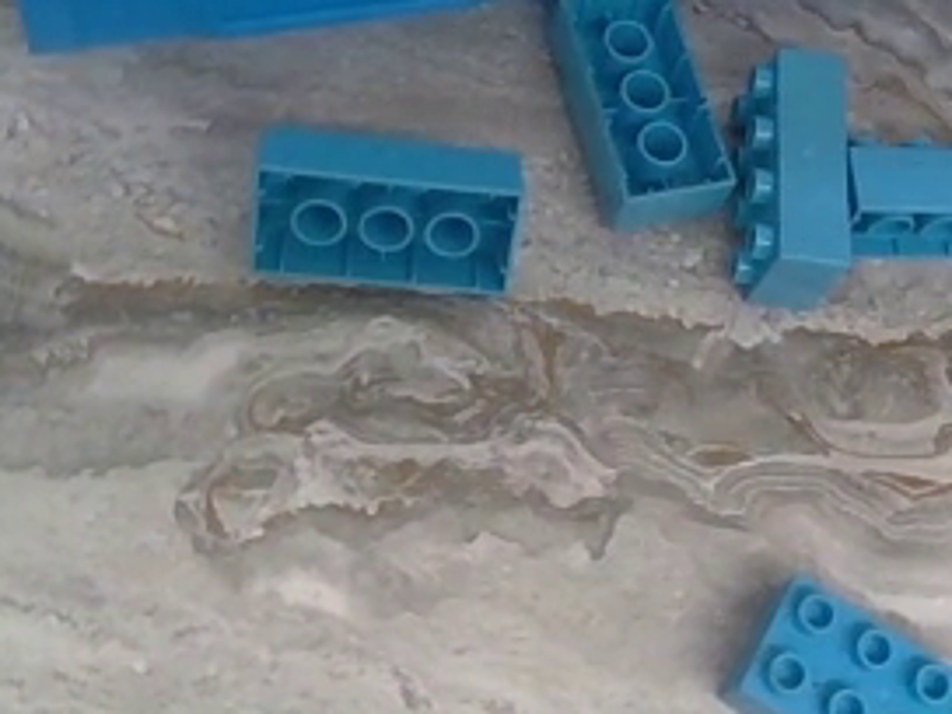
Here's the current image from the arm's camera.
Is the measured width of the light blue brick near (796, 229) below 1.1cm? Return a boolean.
false
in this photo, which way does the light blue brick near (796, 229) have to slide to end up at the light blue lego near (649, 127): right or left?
left
